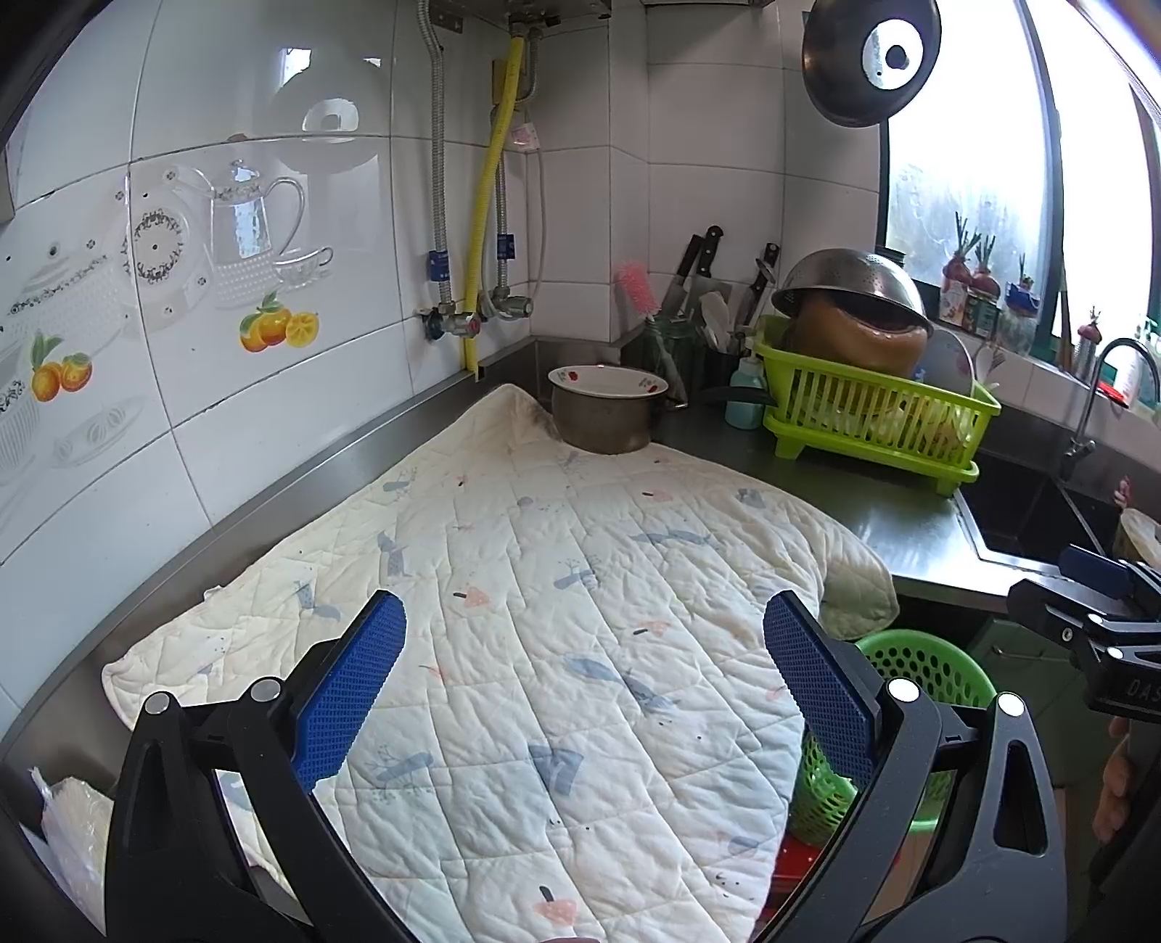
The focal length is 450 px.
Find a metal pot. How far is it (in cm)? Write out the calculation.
Position in the image: (606, 414)
Endpoints: (552, 405), (659, 414)
Size in pixels = √((659 - 552)² + (414 - 405)²) = 107 px
True size ≈ 16.0 cm
Distance from the camera = focal length · true size / size in pixels = 450 · 16.0 / 107 = 67.3 cm
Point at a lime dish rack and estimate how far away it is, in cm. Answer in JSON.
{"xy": [871, 418], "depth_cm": 57.5}
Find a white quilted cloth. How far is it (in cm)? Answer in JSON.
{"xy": [545, 610], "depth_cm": 40.9}
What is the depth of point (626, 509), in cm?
54.6
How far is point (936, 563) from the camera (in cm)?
44.3
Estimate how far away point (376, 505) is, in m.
0.50
